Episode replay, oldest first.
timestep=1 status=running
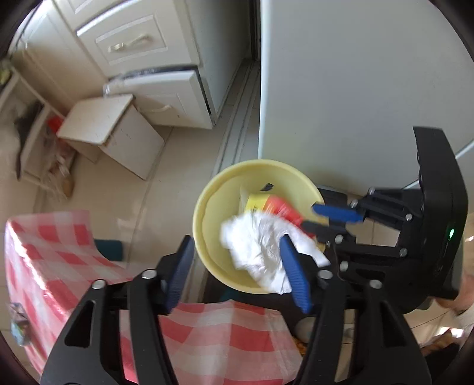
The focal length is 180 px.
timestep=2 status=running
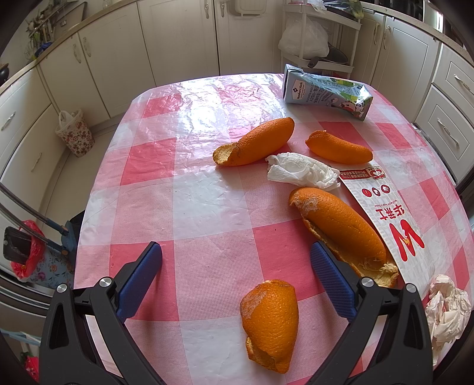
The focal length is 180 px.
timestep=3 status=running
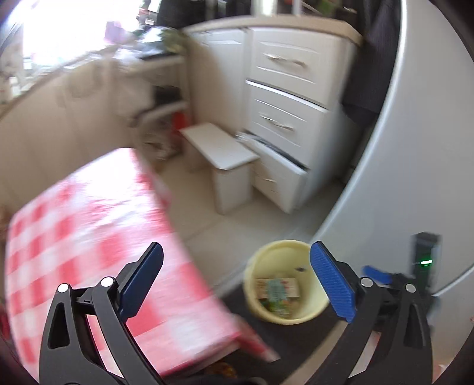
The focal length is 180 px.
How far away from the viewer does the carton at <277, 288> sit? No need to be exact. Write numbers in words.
Forty-nine centimetres
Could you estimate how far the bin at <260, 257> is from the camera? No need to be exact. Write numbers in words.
Forty-three centimetres
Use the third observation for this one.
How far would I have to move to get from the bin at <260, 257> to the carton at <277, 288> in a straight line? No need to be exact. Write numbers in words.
Sixteen centimetres
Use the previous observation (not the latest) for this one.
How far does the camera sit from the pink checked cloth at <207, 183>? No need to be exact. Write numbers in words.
Fifteen centimetres
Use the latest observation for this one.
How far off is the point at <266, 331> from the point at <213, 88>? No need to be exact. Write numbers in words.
One hundred three centimetres
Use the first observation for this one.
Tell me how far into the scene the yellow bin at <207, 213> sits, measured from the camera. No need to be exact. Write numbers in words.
Thirty-one centimetres
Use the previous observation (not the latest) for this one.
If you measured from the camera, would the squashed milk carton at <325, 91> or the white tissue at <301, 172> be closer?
The white tissue
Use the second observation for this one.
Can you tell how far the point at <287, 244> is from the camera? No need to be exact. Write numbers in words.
Twelve centimetres
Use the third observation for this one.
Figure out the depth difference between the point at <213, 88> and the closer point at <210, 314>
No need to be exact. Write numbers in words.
Fifty-nine centimetres
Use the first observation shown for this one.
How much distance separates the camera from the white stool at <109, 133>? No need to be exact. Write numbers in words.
Thirty-seven centimetres
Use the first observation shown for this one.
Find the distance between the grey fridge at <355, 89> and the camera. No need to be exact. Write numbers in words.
Sixteen centimetres
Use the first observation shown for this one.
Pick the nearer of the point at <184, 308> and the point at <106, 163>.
The point at <184, 308>
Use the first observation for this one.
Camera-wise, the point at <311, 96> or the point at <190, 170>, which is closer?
The point at <311, 96>
